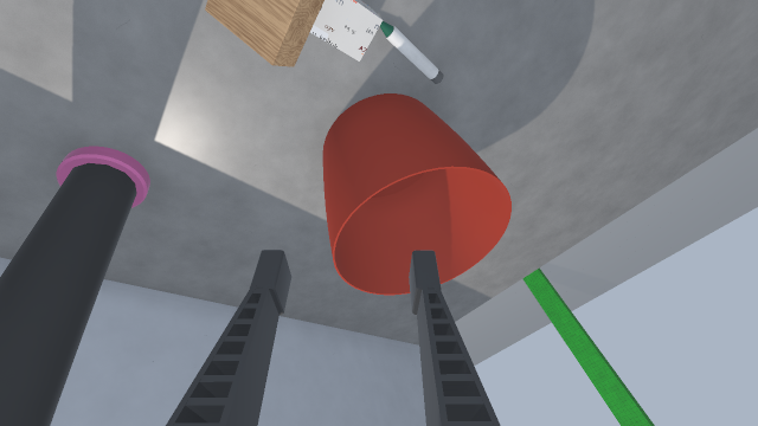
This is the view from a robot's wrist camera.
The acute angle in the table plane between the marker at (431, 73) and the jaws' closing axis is 41 degrees.
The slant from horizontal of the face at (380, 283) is 89 degrees.
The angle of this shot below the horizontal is 43 degrees.
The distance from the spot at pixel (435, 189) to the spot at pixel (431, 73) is 17.9 cm.
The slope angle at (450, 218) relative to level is 86 degrees.
